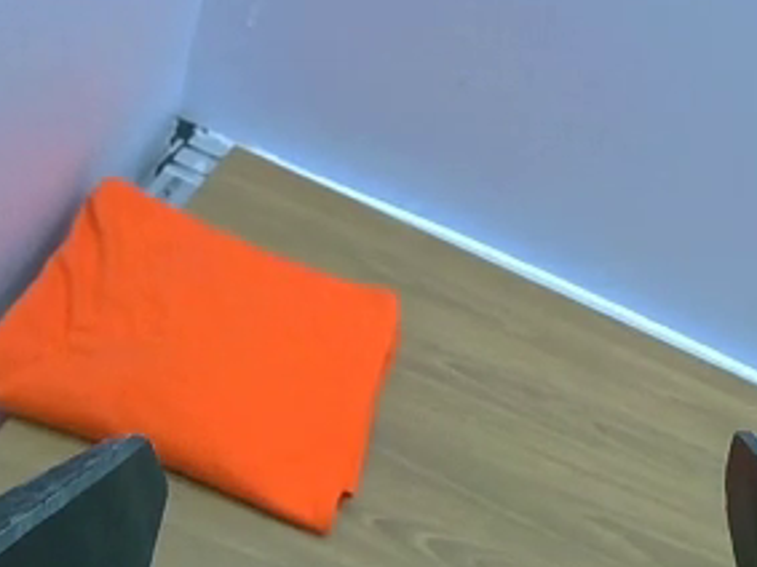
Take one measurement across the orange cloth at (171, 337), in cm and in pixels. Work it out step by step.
Actual span ~ 22.7 cm
Opposite edges: (33, 284), (372, 416)
Apparent span = sqrt((372 - 33)**2 + (416 - 284)**2) = 364 px
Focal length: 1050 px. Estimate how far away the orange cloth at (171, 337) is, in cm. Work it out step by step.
Depth = focal length * actual span / apparent span = 1050 * 22.7 / 364 = 65.5 cm
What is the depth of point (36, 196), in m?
0.66
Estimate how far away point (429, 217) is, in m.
0.92
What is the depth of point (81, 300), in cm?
65.8
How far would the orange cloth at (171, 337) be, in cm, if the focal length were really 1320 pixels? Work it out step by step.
Depth = focal length * actual span / apparent span = 1320 * 22.7 / 364 = 82.3 cm
